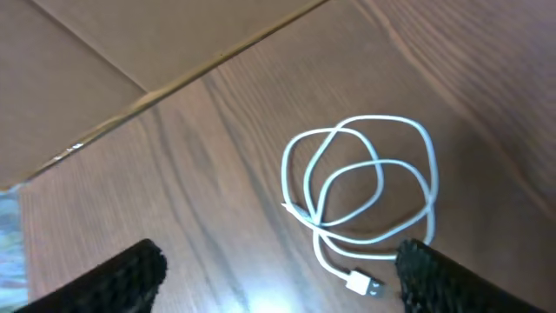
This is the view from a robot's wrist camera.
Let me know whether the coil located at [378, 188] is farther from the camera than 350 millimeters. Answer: No
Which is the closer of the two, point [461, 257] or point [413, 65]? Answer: The nearer one is point [461, 257].
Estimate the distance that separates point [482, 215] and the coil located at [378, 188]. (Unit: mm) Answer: Roughly 80 millimeters in a straight line.
